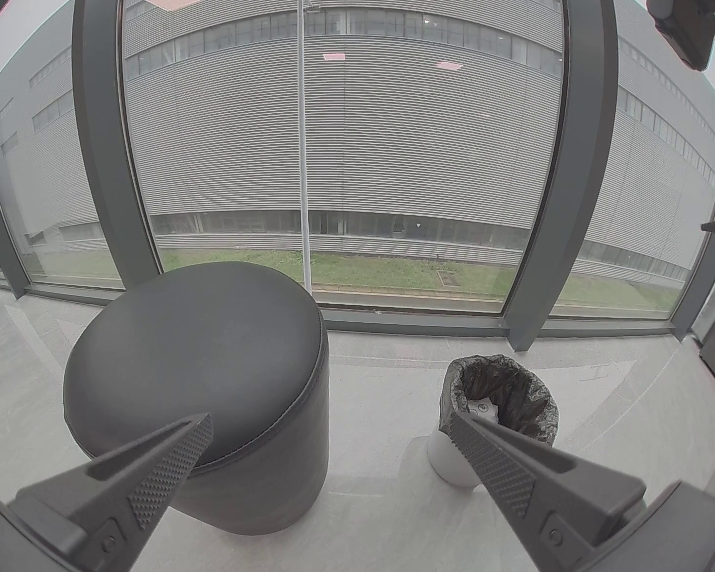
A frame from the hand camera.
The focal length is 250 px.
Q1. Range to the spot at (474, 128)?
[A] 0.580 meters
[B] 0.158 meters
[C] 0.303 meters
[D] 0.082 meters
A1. A

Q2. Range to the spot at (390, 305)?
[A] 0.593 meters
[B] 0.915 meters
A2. B

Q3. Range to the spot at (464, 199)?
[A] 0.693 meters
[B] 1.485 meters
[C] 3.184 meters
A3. A

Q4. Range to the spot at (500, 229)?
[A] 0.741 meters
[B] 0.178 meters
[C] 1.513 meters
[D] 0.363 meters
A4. A

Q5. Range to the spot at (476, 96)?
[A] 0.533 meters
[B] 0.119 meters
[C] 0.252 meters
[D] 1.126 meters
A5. A

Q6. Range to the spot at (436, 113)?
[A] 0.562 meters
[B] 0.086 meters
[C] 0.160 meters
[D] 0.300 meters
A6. A

